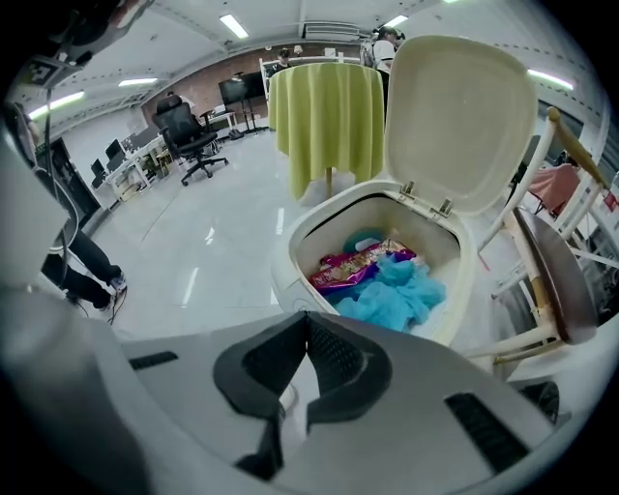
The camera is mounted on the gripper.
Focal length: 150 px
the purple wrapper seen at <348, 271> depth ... 24 centimeters
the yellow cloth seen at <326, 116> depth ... 53 centimeters
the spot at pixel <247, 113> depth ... 321 centimeters
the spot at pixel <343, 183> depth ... 104 centimeters
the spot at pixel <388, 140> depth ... 19 centimeters
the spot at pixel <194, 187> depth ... 135 centimeters
